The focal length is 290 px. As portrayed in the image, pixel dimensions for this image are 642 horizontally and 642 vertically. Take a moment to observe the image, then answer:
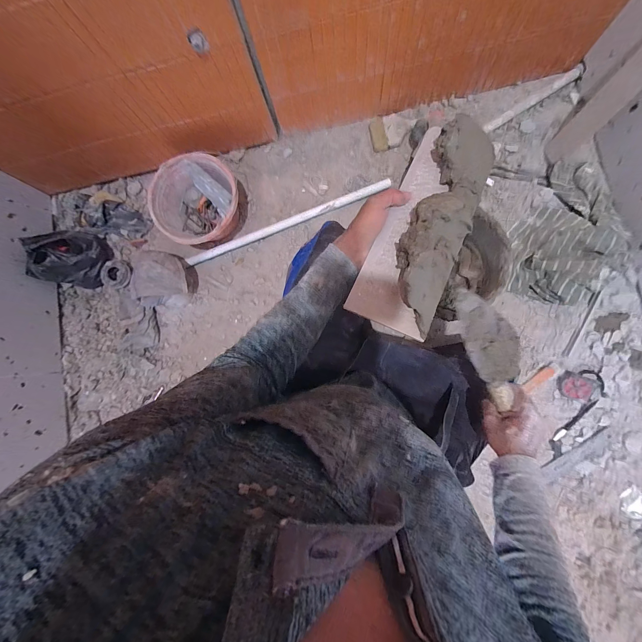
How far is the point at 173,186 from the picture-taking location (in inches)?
33.48

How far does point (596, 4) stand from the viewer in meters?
0.676

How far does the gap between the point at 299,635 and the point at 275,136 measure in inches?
41.88

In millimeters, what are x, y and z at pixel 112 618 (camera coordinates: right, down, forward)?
(-89, 127, 124)

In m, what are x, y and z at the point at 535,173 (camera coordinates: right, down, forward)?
(0.615, -0.424, 0.832)

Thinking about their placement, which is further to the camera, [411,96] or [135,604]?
[411,96]

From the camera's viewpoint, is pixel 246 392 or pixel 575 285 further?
pixel 575 285

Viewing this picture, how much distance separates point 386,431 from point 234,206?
71.8 cm

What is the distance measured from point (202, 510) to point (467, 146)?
484mm

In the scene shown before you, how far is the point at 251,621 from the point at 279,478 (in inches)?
3.16

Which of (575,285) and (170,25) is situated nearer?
(170,25)

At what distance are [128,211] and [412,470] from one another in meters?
1.122

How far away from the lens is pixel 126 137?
0.841 metres

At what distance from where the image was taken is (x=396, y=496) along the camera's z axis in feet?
0.790

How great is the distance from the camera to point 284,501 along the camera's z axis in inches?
7.40

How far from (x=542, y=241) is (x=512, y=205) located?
0.138m

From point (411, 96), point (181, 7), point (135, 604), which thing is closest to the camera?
point (135, 604)

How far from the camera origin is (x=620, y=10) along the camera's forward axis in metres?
0.688

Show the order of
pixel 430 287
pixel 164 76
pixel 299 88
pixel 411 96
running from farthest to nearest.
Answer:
pixel 411 96 → pixel 299 88 → pixel 164 76 → pixel 430 287

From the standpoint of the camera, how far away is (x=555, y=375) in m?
0.776

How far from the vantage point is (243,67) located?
26.80 inches

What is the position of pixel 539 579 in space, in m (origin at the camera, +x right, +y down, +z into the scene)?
(0.270, 0.319, 0.359)

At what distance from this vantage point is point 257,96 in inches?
29.76
